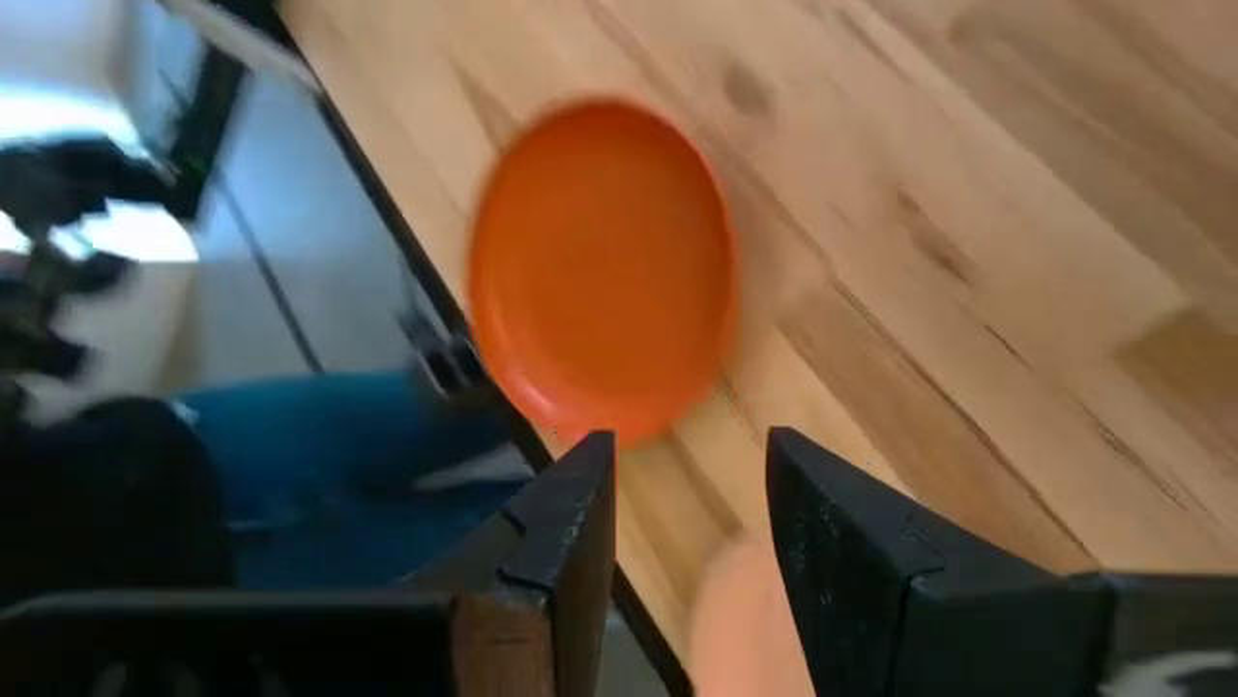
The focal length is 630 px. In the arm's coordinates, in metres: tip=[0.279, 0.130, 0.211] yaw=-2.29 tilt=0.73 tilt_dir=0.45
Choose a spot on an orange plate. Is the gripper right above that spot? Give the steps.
Orange plate: pixel (604, 254)
Where the gripper would land: (966, 358)
Offset right in the picture: about -0.196 m
Offset up in the picture: about 0.051 m
Picture right, in the arm's axes = (cos(yaw), sin(yaw)) = (cos(-2.29), sin(-2.29)) = (-0.659, -0.752)
Picture up, in the arm's axes = (-sin(yaw), cos(yaw)) = (0.752, -0.659)
Move = offset right * picture right + offset up * picture up = -0.196 * (-0.659, -0.752) + 0.051 * (0.752, -0.659) = (0.168, 0.114) m
Target = tip + move = (0.279, 0.130) + (0.168, 0.114) = (0.447, 0.244) m
Length of the move = sqrt(0.168^2 + 0.114^2) = 0.203 m
Lined up (within 0.02 m)? 0.203 >= 0.02, so no
